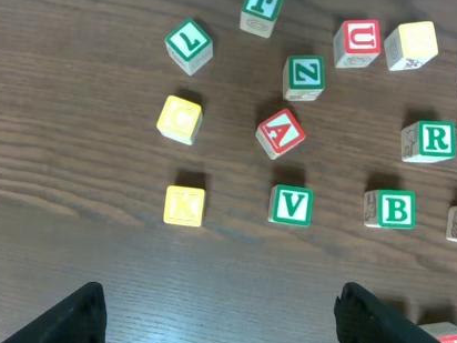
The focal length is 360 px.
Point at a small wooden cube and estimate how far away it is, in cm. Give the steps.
Location: (410, 42)
Edge pixels: (407, 23), (414, 68)
Size in the image = √((414 − 407)² + (68 − 23)²) = 46 px
Actual size ≈ 3.9 cm
Distance = focal length × actual size ÷ size in the image = 360 × 3.9 ÷ 46 = 30.5 cm
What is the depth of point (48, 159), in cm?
32.6
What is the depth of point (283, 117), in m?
0.296
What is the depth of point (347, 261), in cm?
31.3
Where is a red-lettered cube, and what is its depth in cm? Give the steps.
Location: (280, 133)
Edge pixels: (270, 119), (290, 149)
Size in the image = √((290 − 270)² + (149 − 119)²) = 36 px
Actual size ≈ 3.0 cm
Distance = focal length × actual size ÷ size in the image = 360 × 3.0 ÷ 36 = 30.0 cm
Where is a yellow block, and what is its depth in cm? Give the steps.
Location: (184, 198)
Edge pixels: (182, 224), (186, 187)
Size in the image = √((186 − 182)² + (224 − 187)²) = 37 px
Actual size ≈ 2.9 cm
Distance = focal length × actual size ÷ size in the image = 360 × 2.9 ÷ 37 = 28.2 cm
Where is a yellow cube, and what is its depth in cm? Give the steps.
Location: (182, 114)
Edge pixels: (173, 139), (187, 101)
Size in the image = √((187 − 173)² + (139 − 101)²) = 40 px
Actual size ≈ 3.4 cm
Distance = focal length × actual size ÷ size in the image = 360 × 3.4 ÷ 40 = 30.6 cm
